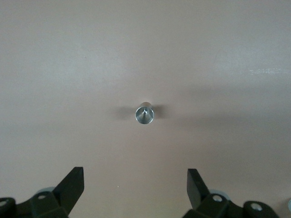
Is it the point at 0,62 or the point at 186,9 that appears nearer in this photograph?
the point at 186,9

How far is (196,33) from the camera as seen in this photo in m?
0.529

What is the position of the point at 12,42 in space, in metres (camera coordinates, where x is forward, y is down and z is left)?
(0.548, -0.215, 0.422)

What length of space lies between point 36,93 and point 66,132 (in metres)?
0.162

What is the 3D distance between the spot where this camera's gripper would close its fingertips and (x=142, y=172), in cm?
47.9

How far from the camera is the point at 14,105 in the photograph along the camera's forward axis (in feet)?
1.923

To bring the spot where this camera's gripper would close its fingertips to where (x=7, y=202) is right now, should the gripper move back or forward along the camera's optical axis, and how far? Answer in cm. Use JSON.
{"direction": "back", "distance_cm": 5.7}

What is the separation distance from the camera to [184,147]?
1.960 ft

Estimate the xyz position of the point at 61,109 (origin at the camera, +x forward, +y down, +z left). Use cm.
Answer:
(58.4, -0.6, 28.2)

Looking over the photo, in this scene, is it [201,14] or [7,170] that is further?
[7,170]

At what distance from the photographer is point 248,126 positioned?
1.900ft

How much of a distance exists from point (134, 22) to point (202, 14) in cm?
20.1

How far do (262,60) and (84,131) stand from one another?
2.023 feet

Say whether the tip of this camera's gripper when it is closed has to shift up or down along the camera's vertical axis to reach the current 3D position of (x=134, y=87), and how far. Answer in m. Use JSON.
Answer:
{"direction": "up", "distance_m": 0.136}

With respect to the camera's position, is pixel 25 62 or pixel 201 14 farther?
pixel 25 62

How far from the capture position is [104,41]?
541 millimetres

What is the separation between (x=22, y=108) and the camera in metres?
0.587

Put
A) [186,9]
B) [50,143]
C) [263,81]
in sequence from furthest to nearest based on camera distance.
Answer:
[50,143] > [263,81] > [186,9]

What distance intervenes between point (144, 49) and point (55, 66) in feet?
0.950

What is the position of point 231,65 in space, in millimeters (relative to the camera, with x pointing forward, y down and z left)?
(544, -141, -262)

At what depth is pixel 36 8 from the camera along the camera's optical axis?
1.732 ft

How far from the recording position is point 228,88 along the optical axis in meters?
0.558

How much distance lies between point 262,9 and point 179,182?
1.988 feet

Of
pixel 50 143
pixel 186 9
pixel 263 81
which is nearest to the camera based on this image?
pixel 186 9

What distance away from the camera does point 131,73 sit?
55.7cm

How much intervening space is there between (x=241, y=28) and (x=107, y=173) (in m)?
0.641

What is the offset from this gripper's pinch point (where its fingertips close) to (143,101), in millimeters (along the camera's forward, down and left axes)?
(408, -93, -1)
